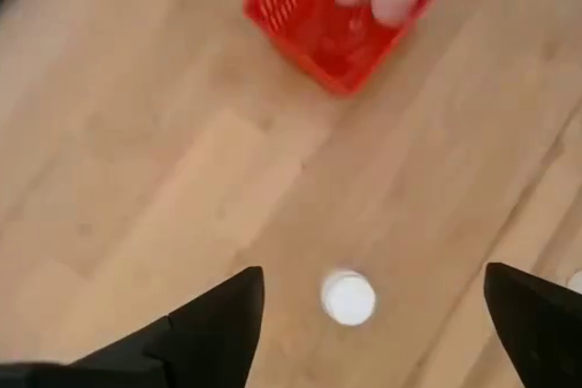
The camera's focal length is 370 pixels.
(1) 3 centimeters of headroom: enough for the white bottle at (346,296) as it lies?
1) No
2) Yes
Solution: 1) No
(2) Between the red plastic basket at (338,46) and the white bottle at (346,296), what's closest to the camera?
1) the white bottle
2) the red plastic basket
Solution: 1) the white bottle
